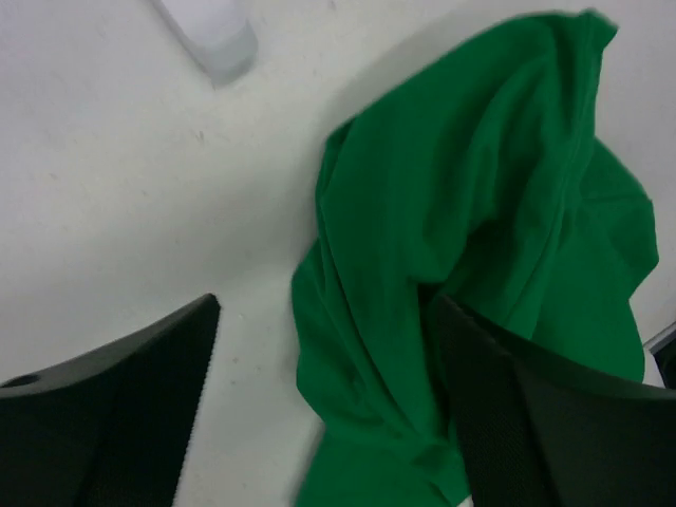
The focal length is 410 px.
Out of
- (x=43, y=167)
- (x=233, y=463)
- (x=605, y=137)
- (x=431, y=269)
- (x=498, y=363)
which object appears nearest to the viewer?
(x=498, y=363)

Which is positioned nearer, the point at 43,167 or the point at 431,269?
the point at 431,269

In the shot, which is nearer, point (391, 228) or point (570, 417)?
point (570, 417)

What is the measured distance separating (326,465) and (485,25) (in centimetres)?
30.1

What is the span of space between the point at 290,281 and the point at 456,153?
0.399 feet

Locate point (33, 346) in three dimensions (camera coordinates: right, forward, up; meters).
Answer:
(-0.172, 0.225, -0.050)

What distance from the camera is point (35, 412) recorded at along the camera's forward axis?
0.206ft

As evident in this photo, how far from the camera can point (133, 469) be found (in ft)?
0.296

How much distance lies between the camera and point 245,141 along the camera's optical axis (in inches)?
9.11

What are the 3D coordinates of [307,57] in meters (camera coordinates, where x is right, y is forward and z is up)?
(-0.021, 0.231, 0.112)

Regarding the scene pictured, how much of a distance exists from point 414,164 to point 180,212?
13.2 centimetres

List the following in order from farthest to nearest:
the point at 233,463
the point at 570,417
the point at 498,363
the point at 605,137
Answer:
the point at 605,137, the point at 233,463, the point at 498,363, the point at 570,417

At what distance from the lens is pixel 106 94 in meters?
0.211

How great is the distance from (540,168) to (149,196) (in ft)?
0.656

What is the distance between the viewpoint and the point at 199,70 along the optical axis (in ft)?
0.719

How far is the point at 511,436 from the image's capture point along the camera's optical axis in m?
0.086

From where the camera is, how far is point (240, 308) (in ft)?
0.816

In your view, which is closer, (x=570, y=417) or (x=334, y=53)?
(x=570, y=417)

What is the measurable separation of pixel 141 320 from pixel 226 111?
0.128 metres

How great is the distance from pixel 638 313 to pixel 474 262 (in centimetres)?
22.6

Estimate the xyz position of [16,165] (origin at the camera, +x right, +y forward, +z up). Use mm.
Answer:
(-167, 207, 47)

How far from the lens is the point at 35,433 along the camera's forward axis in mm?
63

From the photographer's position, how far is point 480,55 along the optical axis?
201 mm
